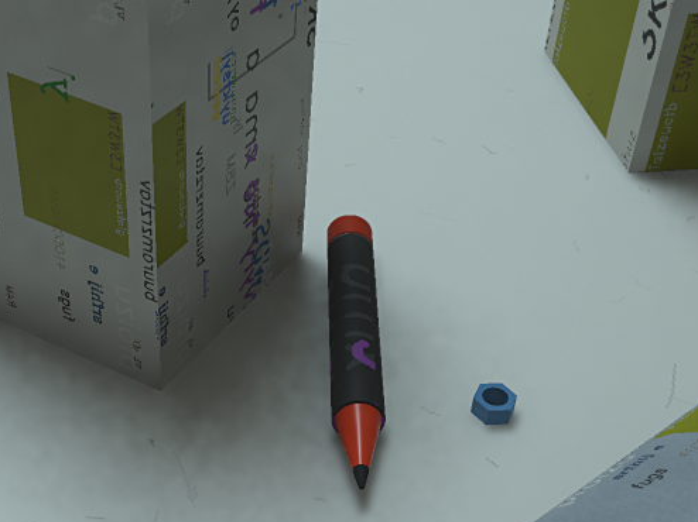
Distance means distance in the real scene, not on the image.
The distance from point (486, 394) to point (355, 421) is 4 centimeters.
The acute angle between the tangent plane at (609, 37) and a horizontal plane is 90 deg.
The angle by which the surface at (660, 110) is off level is 90 deg.
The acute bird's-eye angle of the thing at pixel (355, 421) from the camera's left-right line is 88 deg.
